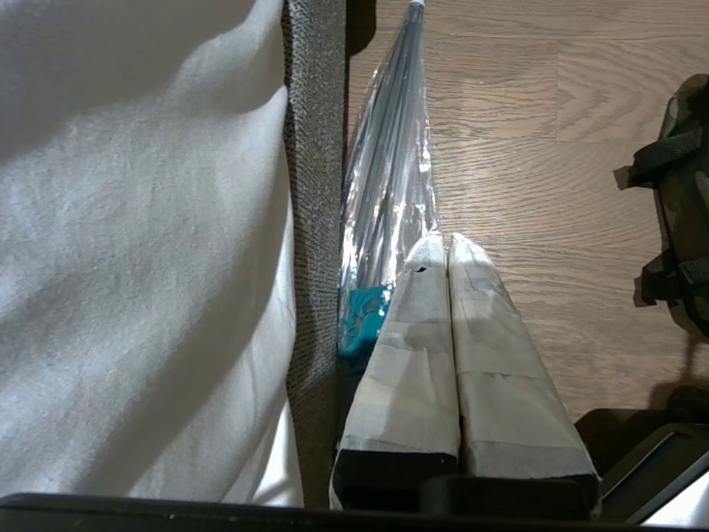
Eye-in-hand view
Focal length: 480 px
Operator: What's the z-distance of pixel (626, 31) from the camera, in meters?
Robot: About 0.574 m from the camera.
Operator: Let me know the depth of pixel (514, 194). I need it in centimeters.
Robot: Its depth is about 58.4 cm.
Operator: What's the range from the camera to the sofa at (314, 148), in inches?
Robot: Close to 13.6 in.
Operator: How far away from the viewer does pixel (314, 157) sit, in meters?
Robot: Its depth is about 0.345 m.
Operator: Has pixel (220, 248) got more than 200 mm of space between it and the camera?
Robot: No.
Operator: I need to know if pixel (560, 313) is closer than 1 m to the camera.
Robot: Yes.
